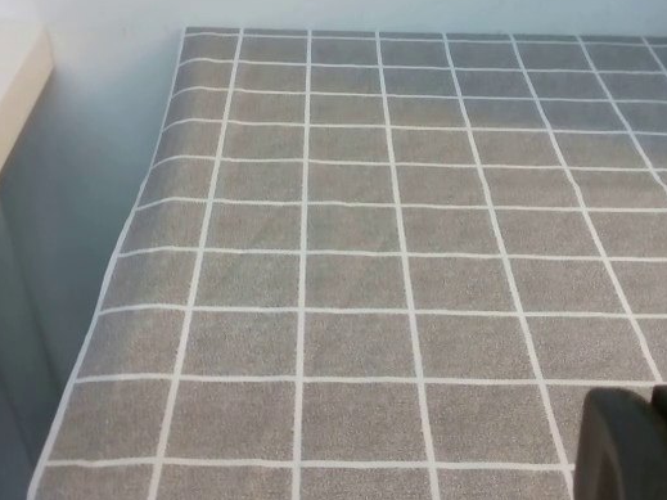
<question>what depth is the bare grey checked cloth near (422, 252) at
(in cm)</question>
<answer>The bare grey checked cloth near (422, 252) sits about 39.2 cm away.</answer>
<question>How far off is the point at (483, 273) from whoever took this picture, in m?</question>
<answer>The point at (483, 273) sits about 0.380 m away.</answer>
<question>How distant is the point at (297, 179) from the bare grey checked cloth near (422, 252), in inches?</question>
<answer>3.7 in</answer>
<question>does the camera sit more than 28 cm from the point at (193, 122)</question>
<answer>Yes</answer>
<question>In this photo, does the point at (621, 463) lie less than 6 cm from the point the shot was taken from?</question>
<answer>No</answer>
